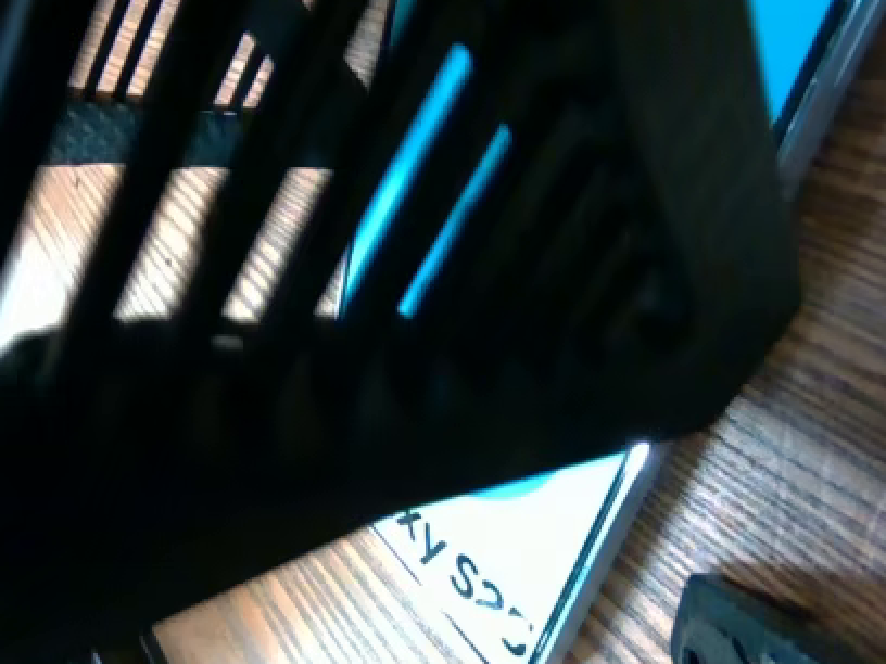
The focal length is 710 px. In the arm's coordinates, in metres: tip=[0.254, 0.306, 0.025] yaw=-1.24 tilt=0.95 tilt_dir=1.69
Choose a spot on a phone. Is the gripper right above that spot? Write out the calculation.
Phone: at (504, 547)
Spot straight below the gripper: (526, 523)
Offset right in the image ~ -0.004 m
Offset up in the image ~ -0.007 m
Image right, in the arm's axes = (cos(yaw), sin(yaw)) = (cos(-1.24), sin(-1.24)) = (0.325, -0.946)
Image up, in the arm's axes = (-sin(yaw), cos(yaw)) = (0.946, 0.325)
Move = offset right * image right + offset up * image up = -0.004 * (0.325, -0.946) + (-0.007) * (0.946, 0.325) = (-0.008, 0.002) m
Target = tip + move = (0.254, 0.306) + (-0.008, 0.002) = (0.246, 0.308) m
Distance to move = sqrt((-0.008)**2 + 0.002**2) = 0.008 m
Lined up (within 0.02 m)? 0.008 < 0.02, so yes
